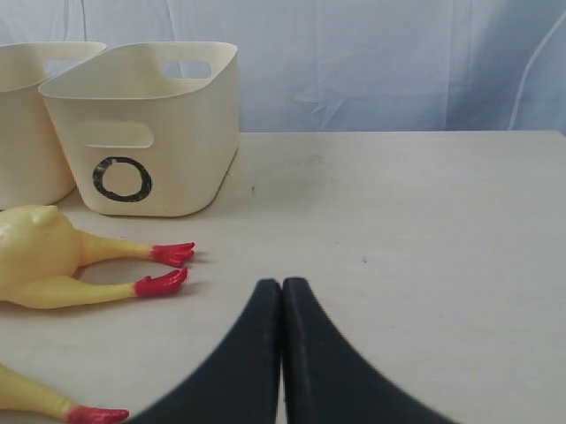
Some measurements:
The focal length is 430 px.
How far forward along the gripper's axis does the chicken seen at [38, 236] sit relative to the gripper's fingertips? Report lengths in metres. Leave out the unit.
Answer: 0.227
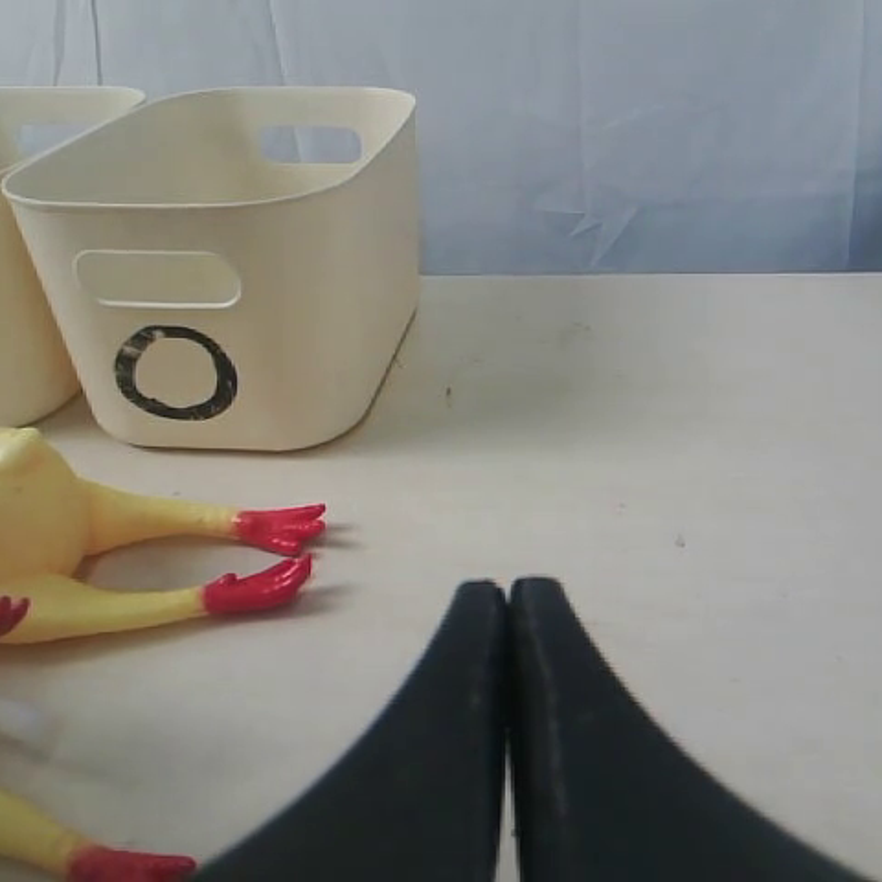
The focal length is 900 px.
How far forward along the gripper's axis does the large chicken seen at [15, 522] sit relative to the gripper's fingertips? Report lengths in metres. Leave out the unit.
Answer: 0.225
